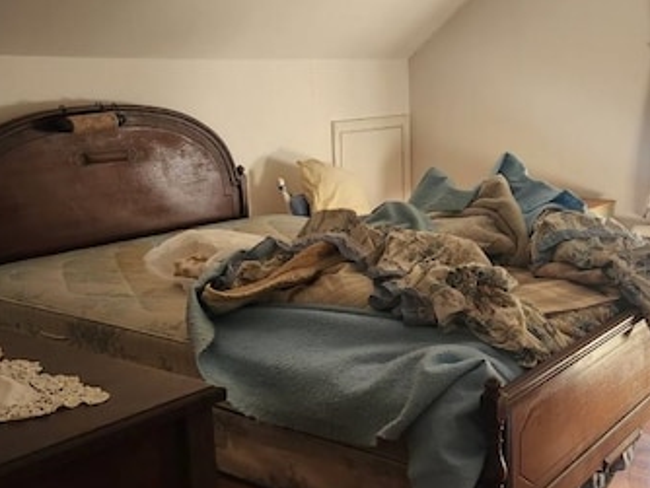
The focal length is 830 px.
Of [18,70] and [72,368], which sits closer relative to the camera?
[72,368]

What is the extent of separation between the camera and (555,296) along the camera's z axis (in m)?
2.47

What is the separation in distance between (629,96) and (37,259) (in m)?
3.23

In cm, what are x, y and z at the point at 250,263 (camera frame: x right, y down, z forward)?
(-22, 6, 253)

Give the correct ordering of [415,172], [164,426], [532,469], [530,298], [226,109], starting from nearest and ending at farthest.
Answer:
[164,426], [532,469], [530,298], [226,109], [415,172]

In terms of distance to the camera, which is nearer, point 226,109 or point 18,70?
point 18,70

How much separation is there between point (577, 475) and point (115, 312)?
154cm

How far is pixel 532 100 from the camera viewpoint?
5.01 meters

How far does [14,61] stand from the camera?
12.0ft

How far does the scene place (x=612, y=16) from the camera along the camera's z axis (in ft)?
15.1

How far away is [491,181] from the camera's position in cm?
314

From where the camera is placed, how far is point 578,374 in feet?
7.06

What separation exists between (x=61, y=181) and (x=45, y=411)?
2.59 meters

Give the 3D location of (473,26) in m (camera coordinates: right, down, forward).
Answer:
(0.95, -1.37, 5.22)

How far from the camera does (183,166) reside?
4179 mm

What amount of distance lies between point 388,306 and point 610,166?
302 centimetres

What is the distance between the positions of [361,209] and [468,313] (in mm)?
2666

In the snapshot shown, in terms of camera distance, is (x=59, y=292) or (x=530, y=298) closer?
(x=530, y=298)

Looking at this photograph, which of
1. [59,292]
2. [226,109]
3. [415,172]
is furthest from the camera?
[415,172]

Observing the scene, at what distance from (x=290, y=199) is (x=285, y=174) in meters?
0.22

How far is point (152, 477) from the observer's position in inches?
50.6

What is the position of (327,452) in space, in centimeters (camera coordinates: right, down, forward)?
(1, 53, 211)

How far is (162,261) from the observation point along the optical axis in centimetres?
311
